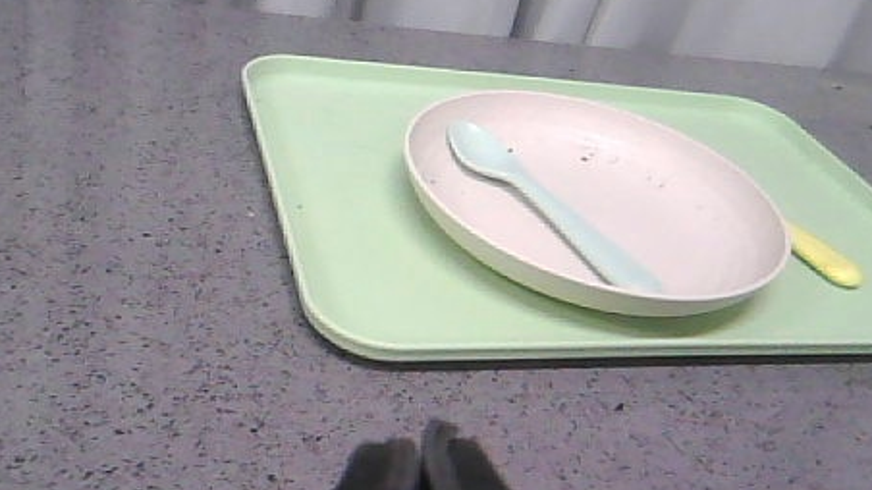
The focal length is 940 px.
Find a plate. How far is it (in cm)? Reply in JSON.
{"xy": [678, 205], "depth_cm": 52.4}
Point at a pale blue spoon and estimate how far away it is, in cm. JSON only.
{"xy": [473, 143], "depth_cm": 51.6}
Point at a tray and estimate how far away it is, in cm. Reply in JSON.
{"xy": [390, 292], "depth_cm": 41.2}
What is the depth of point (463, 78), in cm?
60.5
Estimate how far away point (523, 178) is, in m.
0.50
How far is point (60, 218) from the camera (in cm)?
40.9
